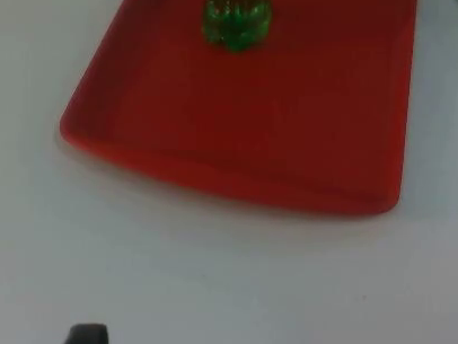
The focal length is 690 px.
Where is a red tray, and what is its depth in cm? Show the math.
Location: (293, 122)
Edge pixels: (107, 32), (409, 76)
Size in the image = sqrt((409 - 107)^2 + (76 - 32)^2) = 305 px
Physical size: about 25.8 cm
Distance = focal length * physical size / size in the image = 690 * 25.8 / 305 = 58.4 cm
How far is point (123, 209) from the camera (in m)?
0.500
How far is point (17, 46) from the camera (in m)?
0.616
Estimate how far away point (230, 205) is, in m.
0.503
